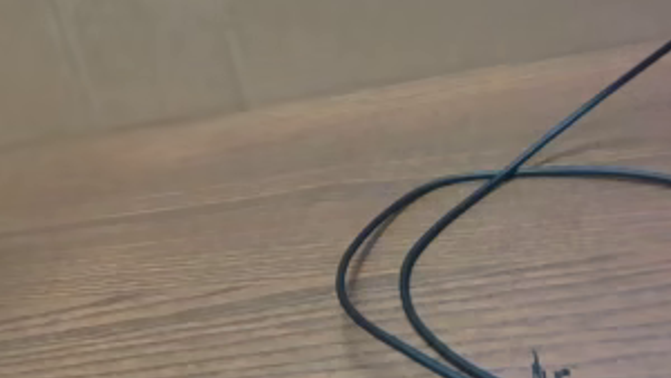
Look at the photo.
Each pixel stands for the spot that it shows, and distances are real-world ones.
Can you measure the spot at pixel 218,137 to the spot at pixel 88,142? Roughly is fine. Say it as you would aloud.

fourteen centimetres

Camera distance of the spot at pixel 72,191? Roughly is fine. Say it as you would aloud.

fifty-seven centimetres

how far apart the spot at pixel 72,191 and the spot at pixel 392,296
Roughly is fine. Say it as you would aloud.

thirty centimetres

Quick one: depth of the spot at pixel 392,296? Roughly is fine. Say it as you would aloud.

thirty-nine centimetres

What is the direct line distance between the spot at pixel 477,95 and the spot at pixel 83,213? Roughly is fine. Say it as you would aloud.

thirty-one centimetres

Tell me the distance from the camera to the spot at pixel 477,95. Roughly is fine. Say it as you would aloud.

fifty-seven centimetres

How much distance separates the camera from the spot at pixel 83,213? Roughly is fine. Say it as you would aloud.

fifty-three centimetres

